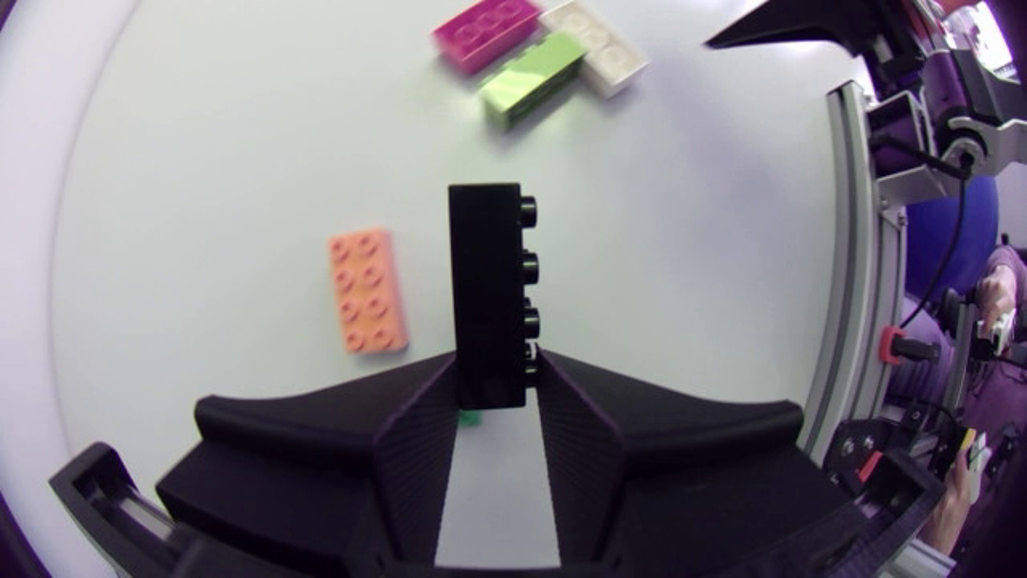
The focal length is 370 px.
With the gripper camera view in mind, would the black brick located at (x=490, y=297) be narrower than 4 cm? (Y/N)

Y

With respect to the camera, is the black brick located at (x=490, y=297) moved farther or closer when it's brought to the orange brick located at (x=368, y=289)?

farther

